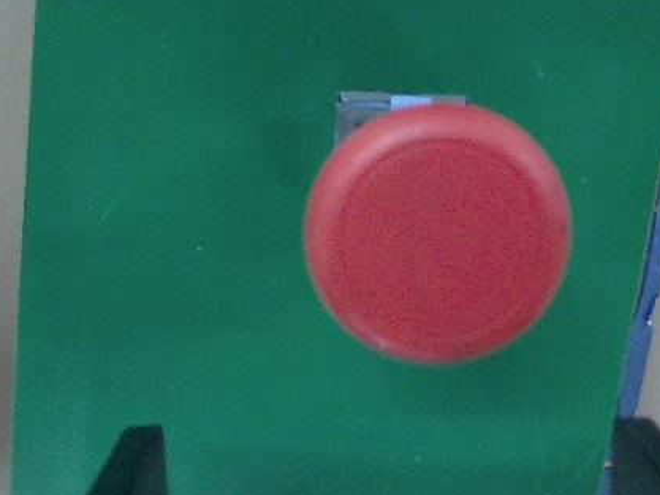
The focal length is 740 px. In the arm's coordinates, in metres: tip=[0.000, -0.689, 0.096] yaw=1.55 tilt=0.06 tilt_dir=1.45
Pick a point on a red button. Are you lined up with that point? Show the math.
Red button: at (440, 220)
Spot straight below the gripper: (369, 388)
Offset right in the picture ≈ 0.006 m
Offset up in the picture ≈ 0.055 m
Picture right, in the arm's axes = (cos(yaw), sin(yaw)) = (cos(1.55), sin(1.55)) = (0.021, 1.000)
Picture up, in the arm's axes = (-sin(yaw), cos(yaw)) = (-1.000, 0.021)
Move = offset right × picture right + offset up × picture up = 0.006 × (0.021, 1.000) + 0.055 × (-1.000, 0.021) = (-0.055, 0.007) m
New position = tip + move = (0.000, -0.689) + (-0.055, 0.007) = (-0.055, -0.682) m
Distance to move = √((-0.055)² + 0.007²) = 0.055 m
Lined up (within 0.02 m)? 0.055 ≥ 0.02, so no
